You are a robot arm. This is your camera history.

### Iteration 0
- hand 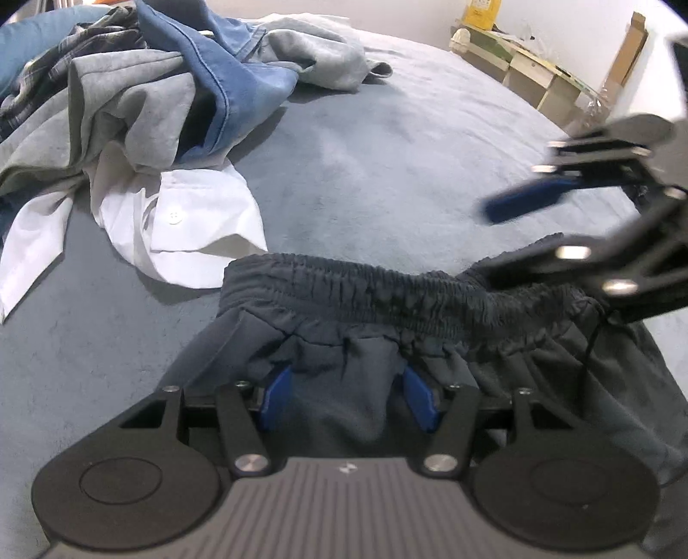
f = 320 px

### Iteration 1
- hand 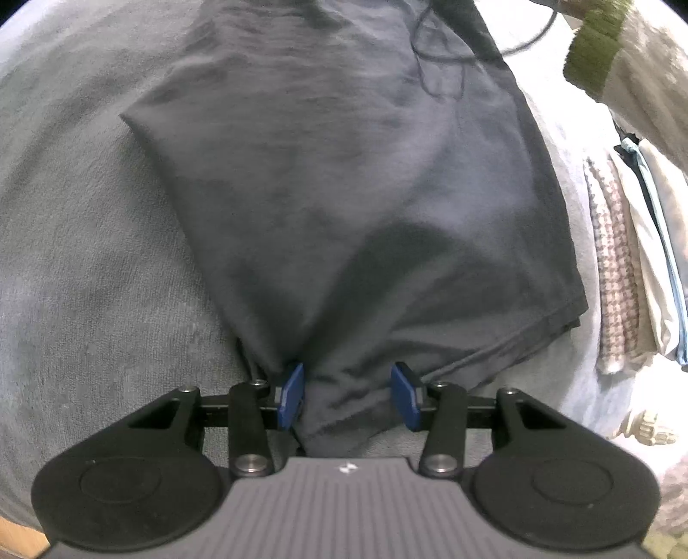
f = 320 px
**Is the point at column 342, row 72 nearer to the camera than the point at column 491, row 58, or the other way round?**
point at column 342, row 72

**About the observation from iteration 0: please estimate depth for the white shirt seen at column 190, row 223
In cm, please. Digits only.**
19

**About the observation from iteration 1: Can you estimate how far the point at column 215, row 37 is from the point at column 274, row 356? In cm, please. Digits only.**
16

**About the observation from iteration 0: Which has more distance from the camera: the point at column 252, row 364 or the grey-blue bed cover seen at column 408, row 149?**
grey-blue bed cover seen at column 408, row 149

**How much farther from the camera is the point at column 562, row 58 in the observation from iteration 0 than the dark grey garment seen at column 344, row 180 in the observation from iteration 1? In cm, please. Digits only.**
117

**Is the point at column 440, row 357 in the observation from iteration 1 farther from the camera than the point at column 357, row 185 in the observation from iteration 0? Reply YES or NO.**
NO

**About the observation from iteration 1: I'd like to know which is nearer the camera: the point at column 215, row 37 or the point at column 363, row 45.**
point at column 215, row 37

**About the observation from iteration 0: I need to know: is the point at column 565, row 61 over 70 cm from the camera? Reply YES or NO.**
YES

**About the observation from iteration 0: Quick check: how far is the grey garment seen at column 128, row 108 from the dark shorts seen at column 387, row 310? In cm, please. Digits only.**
22

